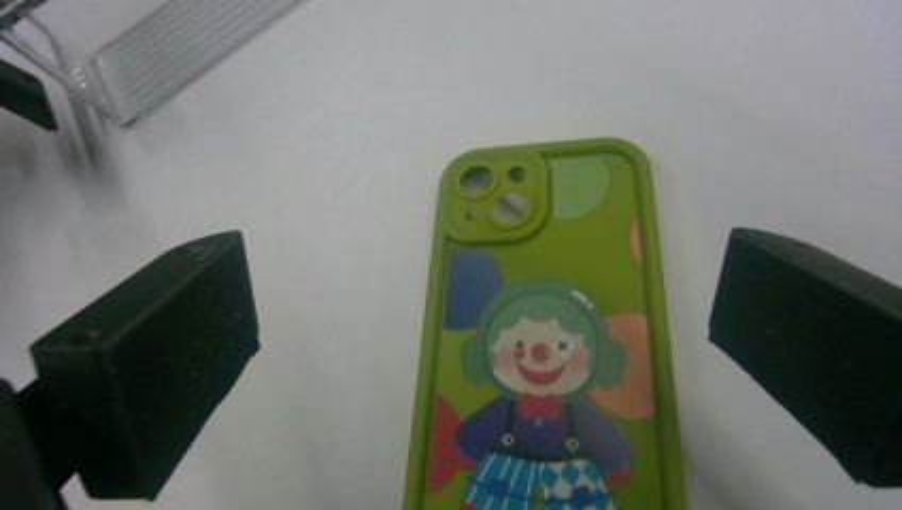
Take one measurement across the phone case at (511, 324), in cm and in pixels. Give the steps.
Physical size: about 7.4 cm
Opposite edges: (426, 324), (666, 324)
Size in the image = 666 - 426 = 240 px
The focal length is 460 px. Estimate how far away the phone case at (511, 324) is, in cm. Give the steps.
Distance from the camera = focal length * physical size / size in the image = 460 * 7.4 / 240 = 14.2 cm
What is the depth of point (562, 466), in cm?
12.7
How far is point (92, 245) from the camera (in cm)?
23.3
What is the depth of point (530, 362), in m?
0.14
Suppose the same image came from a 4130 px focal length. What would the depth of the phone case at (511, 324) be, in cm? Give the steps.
Distance from the camera = focal length * physical size / size in the image = 4130 * 7.4 / 240 = 127.3 cm
